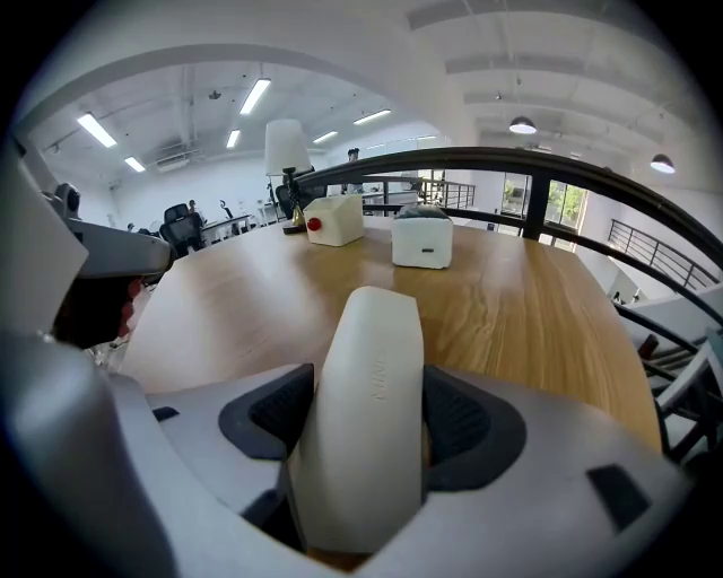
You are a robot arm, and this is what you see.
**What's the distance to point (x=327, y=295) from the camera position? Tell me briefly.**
The depth is 21.1 centimetres.

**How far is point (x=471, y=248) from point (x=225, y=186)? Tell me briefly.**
About 627.5 centimetres.

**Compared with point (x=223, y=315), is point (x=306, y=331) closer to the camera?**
yep

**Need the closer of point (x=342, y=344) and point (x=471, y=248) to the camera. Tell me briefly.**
That's point (x=342, y=344).

